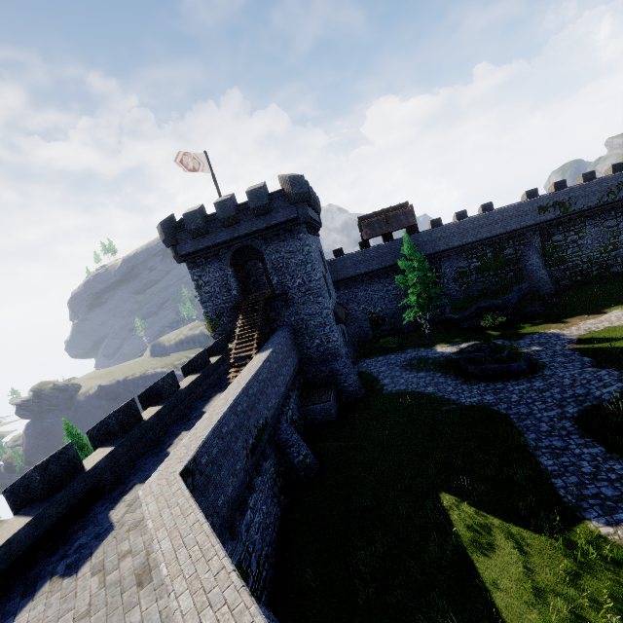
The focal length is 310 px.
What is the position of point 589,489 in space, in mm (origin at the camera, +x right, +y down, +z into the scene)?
(10232, 6541, 11469)

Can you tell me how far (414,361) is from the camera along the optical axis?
1072 inches

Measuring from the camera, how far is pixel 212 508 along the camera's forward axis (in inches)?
367

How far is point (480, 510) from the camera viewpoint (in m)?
12.1

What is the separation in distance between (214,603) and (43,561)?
6.94m

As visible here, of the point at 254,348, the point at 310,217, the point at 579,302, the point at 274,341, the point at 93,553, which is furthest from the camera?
the point at 579,302

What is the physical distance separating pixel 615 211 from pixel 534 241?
7.95 m

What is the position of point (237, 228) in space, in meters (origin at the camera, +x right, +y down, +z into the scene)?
(-5.49, -6.13, 22.95)

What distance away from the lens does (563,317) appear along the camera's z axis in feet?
88.1

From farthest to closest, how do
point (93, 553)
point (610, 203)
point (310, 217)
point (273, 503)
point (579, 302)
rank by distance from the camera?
point (610, 203), point (579, 302), point (310, 217), point (273, 503), point (93, 553)

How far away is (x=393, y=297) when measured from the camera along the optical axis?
37.0 m

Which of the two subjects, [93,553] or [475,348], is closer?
[93,553]

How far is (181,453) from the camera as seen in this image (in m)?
9.40

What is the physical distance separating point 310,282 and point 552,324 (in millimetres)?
20858

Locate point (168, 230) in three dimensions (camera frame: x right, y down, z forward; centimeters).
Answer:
(-1069, -609, 2334)

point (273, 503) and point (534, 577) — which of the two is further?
point (273, 503)

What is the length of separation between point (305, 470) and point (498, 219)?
32.3 m

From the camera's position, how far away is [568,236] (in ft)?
110

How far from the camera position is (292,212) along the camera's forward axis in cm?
2223

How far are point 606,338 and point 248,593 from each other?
2728 cm

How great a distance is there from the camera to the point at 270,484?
14.5m

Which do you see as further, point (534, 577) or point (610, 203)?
point (610, 203)

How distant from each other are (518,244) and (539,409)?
24.4 metres
